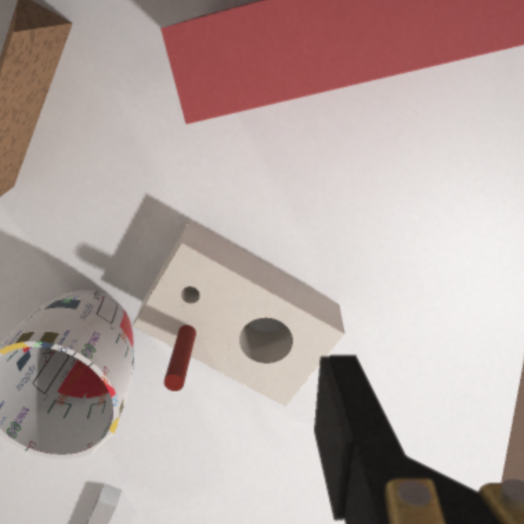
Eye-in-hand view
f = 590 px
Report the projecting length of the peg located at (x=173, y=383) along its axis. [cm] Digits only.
5.1
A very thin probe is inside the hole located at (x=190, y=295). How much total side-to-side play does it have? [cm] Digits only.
1.1
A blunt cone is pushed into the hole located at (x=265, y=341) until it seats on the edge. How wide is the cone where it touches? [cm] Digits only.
3.2
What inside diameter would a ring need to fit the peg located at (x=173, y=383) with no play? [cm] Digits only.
1.1
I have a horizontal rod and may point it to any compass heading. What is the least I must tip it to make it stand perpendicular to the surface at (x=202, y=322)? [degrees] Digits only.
89
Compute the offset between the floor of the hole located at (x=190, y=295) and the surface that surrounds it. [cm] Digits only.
1.2
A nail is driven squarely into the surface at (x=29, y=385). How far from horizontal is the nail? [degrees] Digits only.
7
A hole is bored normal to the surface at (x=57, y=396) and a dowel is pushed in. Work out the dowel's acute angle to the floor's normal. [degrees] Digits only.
82
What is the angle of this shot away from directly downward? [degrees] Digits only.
24
